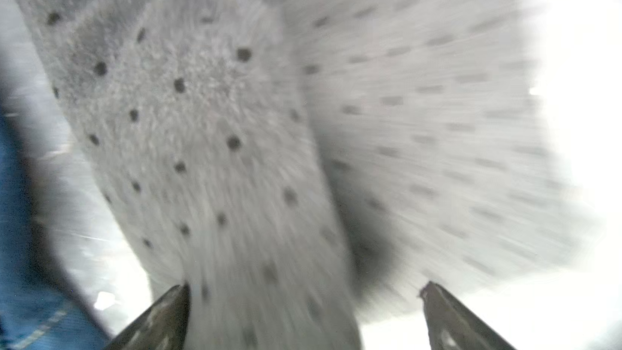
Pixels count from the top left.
* **forward fingertip travel left to the denim located at (18, 328):** 1.3cm
* **the denim located at (18, 328) vertical displacement from end effector boresight, wrist camera:** 4.5cm down
* **the denim located at (18, 328) sideways correction:** 14.6cm left
